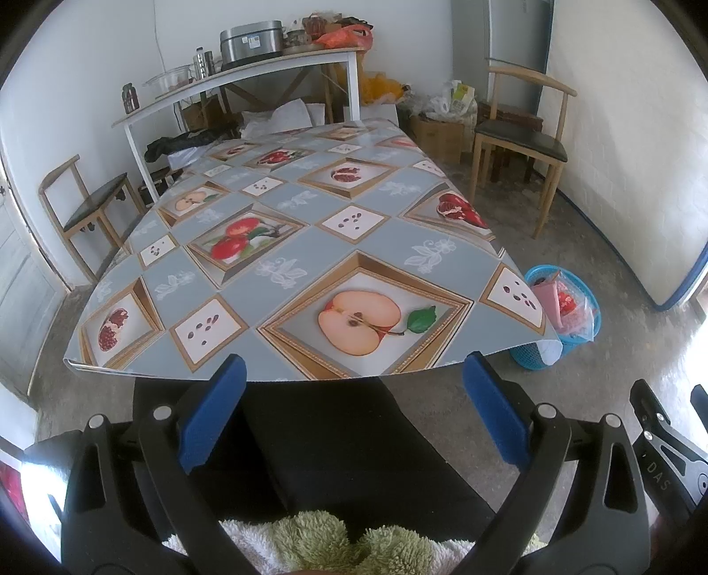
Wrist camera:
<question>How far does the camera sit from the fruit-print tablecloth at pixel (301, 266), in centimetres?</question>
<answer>Looks like 27.6 centimetres.</answer>
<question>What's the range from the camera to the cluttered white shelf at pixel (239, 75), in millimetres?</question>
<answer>Looks like 762 millimetres.</answer>
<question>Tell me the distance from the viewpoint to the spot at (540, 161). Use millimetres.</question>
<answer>It's about 1385 millimetres away.</answer>
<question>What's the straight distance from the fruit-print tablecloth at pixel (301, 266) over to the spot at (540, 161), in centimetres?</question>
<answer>Around 188.0 centimetres.</answer>
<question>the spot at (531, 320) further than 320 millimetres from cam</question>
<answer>No.</answer>
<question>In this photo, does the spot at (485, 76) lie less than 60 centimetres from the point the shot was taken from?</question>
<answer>No.</answer>
